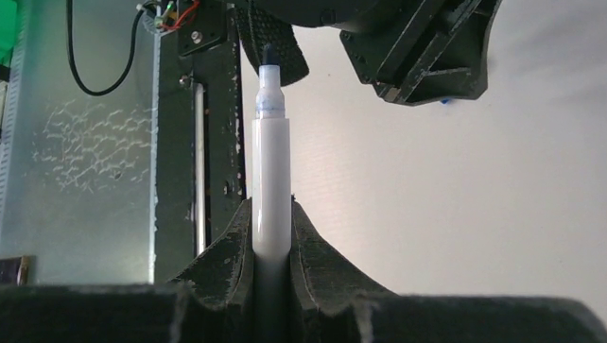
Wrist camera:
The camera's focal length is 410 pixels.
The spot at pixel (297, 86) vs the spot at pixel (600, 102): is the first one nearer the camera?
No.
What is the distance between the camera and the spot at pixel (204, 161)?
44.4cm.
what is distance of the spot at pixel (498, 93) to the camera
32.3cm.
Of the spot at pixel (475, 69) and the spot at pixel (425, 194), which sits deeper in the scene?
The spot at pixel (425, 194).
